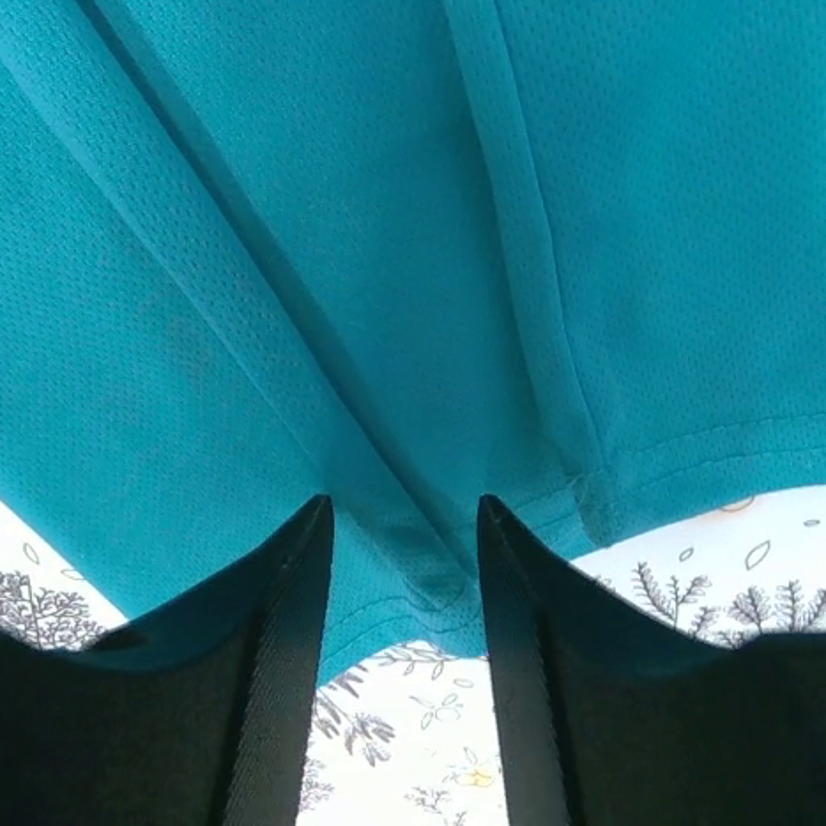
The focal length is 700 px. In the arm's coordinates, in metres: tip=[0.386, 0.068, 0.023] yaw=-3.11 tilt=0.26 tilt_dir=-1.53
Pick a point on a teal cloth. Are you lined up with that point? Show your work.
Teal cloth: pixel (207, 252)
Where the gripper would land: (401, 484)
Offset right in the picture ≈ -0.034 m
Offset up in the picture ≈ 0.053 m
Picture right, in the arm's axes = (cos(yaw), sin(yaw)) = (cos(-3.11), sin(-3.11)) = (-1.000, -0.032)
Picture up, in the arm's axes = (-sin(yaw), cos(yaw)) = (0.032, -1.000)
Move = offset right × picture right + offset up × picture up = -0.034 × (-1.000, -0.032) + 0.053 × (0.032, -1.000) = (0.036, -0.052) m
New position = tip + move = (0.386, 0.068) + (0.036, -0.052) = (0.422, 0.016) m
Distance to move = √(0.036² + (-0.052)²) = 0.063 m
Lined up (within 0.02 m)? 0.063 ≥ 0.02, so no
